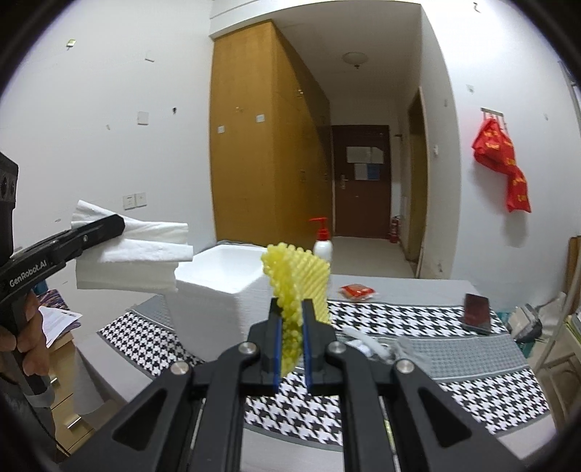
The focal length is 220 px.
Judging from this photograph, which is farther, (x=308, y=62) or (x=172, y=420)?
(x=308, y=62)

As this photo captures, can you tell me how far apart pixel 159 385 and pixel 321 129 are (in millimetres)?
3376

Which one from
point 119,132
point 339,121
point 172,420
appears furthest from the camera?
point 339,121

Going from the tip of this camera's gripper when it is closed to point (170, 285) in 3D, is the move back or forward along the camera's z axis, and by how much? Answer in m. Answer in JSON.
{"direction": "forward", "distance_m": 0.054}

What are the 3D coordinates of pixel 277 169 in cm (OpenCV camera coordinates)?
(-10.1, -57.0, 156.8)

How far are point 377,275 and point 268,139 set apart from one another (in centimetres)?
184.2

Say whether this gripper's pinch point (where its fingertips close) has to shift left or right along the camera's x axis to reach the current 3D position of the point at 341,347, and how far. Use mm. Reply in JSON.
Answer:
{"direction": "right", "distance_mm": 18}

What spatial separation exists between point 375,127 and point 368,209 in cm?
149.6

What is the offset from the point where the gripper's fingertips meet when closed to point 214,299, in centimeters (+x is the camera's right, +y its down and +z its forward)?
(-9.7, 2.9, 13.6)

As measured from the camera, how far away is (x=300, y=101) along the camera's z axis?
1.935 meters

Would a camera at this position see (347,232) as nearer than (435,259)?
No

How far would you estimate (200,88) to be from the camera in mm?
1377

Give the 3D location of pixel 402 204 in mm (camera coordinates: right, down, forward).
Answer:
(1829, -701, 3281)

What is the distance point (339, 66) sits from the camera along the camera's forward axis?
2.077 metres

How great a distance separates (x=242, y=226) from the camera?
174.9 cm

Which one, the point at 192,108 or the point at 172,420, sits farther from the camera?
the point at 192,108

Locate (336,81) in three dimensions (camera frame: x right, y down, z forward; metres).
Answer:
(0.682, -2.460, 2.587)

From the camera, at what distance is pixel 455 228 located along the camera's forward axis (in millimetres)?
1151

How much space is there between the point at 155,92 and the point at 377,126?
3473mm

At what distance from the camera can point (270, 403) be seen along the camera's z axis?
0.255 m

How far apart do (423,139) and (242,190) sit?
2.244 meters

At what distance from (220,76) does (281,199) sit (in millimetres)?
1246

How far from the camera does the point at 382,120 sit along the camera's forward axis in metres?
3.191

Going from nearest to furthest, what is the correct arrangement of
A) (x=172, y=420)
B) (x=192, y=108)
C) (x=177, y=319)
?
(x=172, y=420)
(x=177, y=319)
(x=192, y=108)

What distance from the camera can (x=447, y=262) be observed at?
1285 mm

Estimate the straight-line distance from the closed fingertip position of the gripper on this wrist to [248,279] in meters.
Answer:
0.167

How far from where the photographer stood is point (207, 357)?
1.060ft
